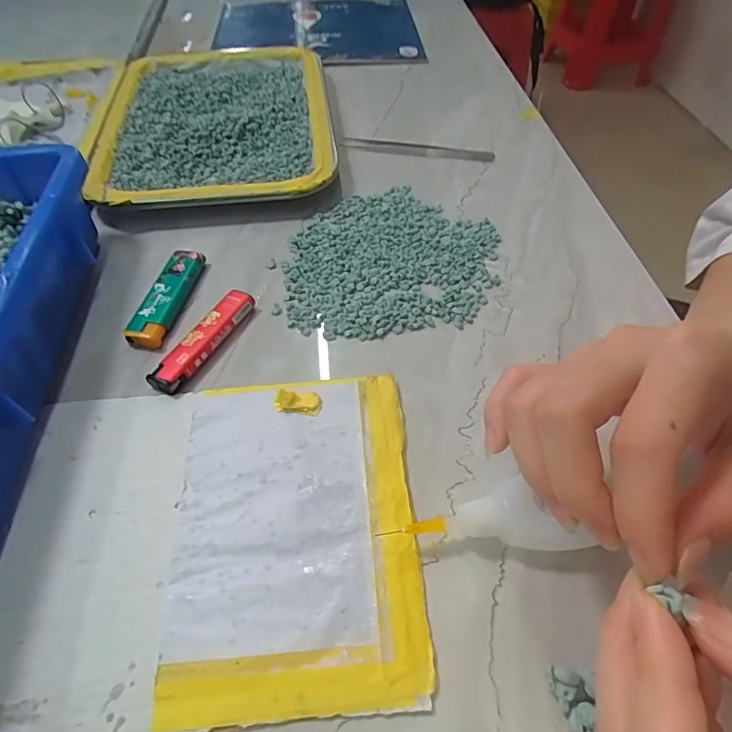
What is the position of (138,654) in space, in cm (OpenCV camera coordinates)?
(-9.0, 11.5, 19.3)

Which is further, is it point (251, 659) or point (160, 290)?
point (160, 290)

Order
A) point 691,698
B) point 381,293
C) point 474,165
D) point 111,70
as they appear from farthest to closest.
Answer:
point 111,70, point 474,165, point 381,293, point 691,698

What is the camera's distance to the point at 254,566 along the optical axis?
21.3 cm

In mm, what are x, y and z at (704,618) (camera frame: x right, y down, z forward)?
(94, 70, 135)

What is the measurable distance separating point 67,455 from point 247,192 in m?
0.212

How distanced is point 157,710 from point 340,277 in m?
0.243

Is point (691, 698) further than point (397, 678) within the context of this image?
No

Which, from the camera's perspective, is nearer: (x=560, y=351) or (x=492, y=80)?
(x=560, y=351)

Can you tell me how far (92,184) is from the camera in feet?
1.183

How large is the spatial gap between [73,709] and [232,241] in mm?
283

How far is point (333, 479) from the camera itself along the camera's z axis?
0.773 ft

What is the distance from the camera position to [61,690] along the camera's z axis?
187mm

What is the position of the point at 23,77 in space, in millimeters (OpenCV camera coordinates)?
(-372, -313, 528)

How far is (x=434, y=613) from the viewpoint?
0.667 ft

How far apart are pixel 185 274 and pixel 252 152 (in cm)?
15.4

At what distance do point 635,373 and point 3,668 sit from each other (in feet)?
0.853

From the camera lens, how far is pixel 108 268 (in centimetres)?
33.6

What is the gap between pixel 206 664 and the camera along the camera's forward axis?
19.0cm

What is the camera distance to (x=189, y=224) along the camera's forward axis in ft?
1.190

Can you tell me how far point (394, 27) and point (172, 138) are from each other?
394 mm

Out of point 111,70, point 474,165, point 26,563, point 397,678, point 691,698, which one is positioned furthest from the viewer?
point 111,70

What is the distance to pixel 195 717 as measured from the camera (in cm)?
18.1
